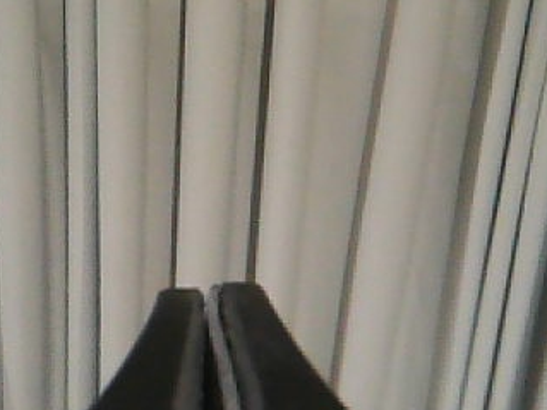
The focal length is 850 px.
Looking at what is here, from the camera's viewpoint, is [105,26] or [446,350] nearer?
[105,26]

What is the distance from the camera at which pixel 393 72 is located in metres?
1.069

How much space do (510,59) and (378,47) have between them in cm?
16.2

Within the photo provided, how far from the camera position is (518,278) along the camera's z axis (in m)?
1.207

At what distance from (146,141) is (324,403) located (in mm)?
1052

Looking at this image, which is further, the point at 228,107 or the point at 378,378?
the point at 378,378

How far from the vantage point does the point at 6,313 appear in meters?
1.200

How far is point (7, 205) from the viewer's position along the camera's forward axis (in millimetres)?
1125

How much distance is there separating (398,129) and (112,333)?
494mm

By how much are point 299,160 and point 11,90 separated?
0.383 meters

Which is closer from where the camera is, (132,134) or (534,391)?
(132,134)

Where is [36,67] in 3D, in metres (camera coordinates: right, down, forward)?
(-0.302, -0.176, 1.063)

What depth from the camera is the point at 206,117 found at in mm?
1102

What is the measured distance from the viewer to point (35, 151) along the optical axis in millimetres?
1113

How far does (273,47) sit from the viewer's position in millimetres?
1047

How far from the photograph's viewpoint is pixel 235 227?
1222 millimetres

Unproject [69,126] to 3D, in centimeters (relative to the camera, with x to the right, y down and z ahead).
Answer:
(-26.4, -10.2, 109.0)

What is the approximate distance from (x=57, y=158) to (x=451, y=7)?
55.4cm

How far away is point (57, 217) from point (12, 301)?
134mm

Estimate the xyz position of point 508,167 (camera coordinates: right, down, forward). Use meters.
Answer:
(0.304, -0.051, 1.130)

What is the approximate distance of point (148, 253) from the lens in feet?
3.949
